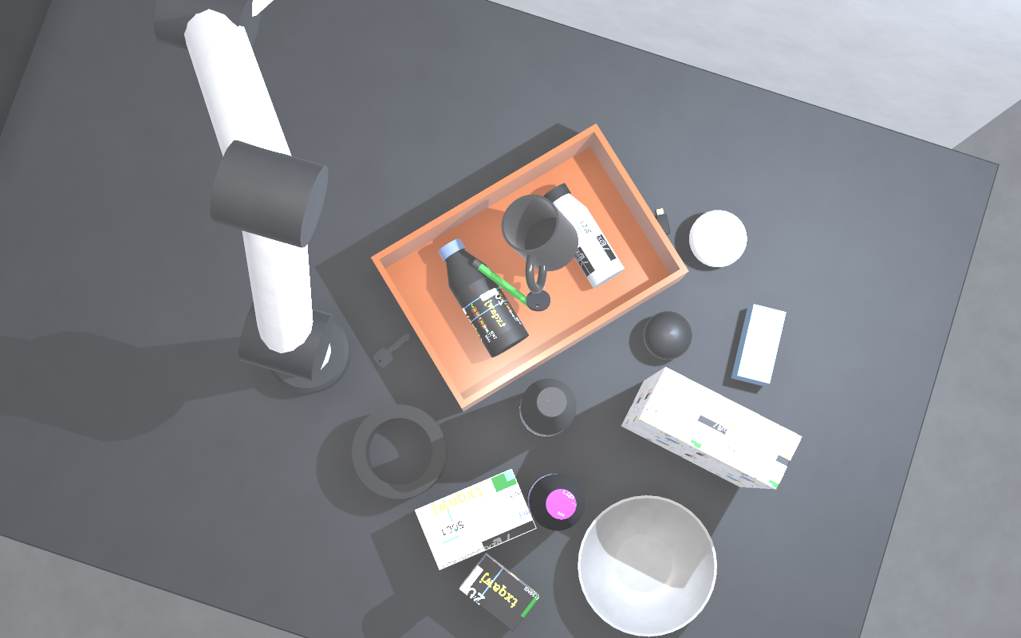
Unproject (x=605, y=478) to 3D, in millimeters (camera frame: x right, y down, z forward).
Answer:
(111, 187, 1604)

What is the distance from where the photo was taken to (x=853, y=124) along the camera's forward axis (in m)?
1.653

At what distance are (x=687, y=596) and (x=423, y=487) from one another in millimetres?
327

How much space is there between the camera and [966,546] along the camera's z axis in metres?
2.410

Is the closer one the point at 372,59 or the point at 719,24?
the point at 372,59

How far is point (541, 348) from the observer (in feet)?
5.305

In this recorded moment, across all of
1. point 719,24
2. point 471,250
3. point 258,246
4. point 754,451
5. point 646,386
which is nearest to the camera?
point 258,246

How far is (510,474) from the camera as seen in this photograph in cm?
154.0

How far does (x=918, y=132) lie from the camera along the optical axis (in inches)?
75.78

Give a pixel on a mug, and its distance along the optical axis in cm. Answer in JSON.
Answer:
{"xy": [534, 231], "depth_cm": 159.7}

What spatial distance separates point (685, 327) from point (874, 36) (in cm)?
42.5

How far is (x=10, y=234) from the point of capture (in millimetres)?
1631

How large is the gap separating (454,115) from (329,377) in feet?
1.148

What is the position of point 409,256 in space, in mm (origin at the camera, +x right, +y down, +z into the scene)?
(-120, -74, 1628)

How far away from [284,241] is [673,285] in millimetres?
609

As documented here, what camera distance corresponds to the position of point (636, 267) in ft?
5.343

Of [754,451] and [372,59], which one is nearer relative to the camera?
[754,451]

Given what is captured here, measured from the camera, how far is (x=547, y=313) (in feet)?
5.321
